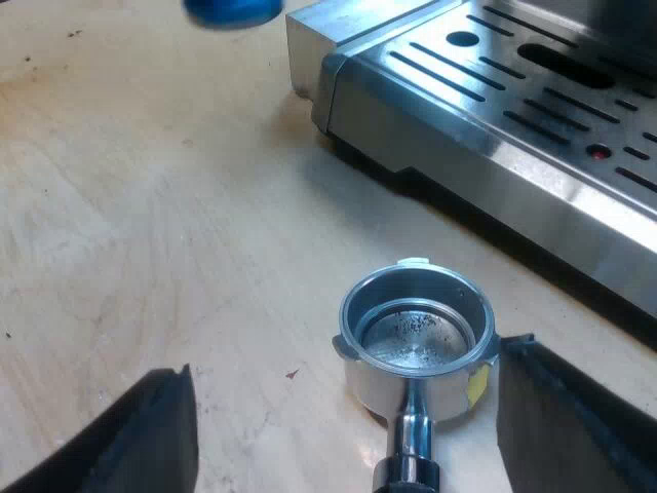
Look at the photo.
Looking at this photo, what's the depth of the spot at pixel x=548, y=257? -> 294 mm
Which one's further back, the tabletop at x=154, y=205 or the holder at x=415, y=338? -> The tabletop
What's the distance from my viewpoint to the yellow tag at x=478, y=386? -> 236 mm
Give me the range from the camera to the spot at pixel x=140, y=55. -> 473 mm
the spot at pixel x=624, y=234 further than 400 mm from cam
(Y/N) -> N
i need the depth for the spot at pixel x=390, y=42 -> 358 mm
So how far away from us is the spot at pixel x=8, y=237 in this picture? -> 337 mm
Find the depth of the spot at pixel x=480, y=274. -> 309 mm
